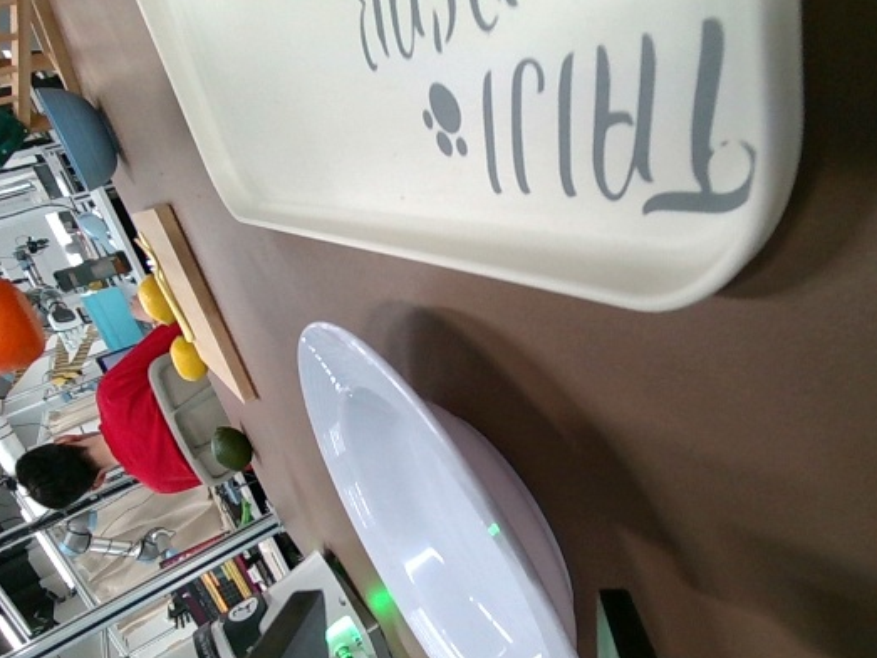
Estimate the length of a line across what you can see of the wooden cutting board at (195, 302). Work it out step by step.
Physical size ≈ 24.1 cm
Opposite edges: (150, 211), (244, 400)
Size in pixels = √((244 - 150)² + (400 - 211)²) = 211 px
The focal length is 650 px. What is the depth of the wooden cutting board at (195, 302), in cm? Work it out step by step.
Distance = focal length · physical size / size in pixels = 650 · 24.1 / 211 = 74.2 cm
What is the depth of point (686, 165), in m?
0.116
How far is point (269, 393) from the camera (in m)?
0.684
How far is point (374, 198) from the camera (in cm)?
23.3
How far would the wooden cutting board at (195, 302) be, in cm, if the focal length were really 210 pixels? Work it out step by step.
Distance = focal length · physical size / size in pixels = 210 · 24.1 / 211 = 24.0 cm
